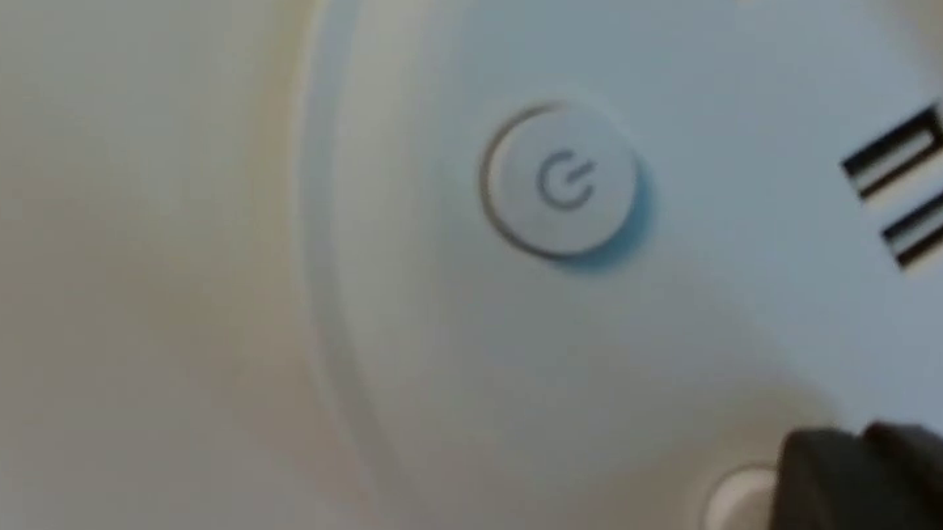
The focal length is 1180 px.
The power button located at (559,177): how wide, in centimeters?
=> My estimate is 1.5 cm.
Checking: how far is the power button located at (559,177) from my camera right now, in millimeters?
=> Depth: 115 mm.
